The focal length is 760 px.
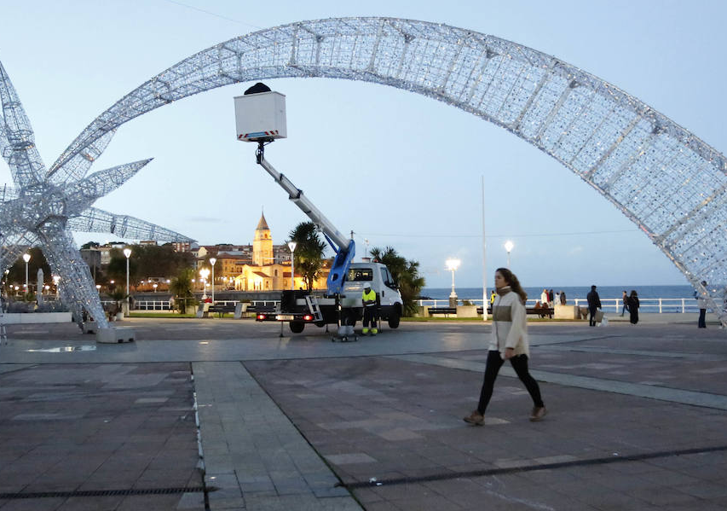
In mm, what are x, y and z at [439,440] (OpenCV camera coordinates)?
(760, 1845, 7506)

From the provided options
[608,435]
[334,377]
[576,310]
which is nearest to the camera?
[608,435]

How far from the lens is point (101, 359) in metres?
17.5

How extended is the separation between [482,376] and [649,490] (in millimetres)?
7858

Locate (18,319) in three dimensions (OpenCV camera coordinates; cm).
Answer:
(-1970, 366, 4366)

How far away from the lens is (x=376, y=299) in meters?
25.8

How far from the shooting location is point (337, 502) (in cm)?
526

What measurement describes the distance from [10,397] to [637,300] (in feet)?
92.9

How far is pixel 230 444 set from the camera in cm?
742

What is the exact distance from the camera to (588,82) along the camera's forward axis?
17000 millimetres

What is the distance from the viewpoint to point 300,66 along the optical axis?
23.0 m

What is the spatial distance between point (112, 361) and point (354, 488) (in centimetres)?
1267

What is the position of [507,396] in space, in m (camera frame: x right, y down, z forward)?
(2.06, 2.01, 10.74)

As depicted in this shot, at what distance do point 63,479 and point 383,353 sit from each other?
12.4 m

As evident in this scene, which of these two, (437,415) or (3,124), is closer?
(437,415)

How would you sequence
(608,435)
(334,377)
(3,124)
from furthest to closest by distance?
(3,124) → (334,377) → (608,435)

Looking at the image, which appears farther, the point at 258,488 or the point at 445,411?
the point at 445,411

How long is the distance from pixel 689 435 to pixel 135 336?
22.6m

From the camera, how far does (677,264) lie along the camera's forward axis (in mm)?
15623

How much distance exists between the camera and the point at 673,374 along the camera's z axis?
1299cm

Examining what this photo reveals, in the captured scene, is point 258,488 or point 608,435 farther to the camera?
point 608,435

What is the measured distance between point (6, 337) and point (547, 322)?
23.2m

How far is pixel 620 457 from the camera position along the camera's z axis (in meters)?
6.60
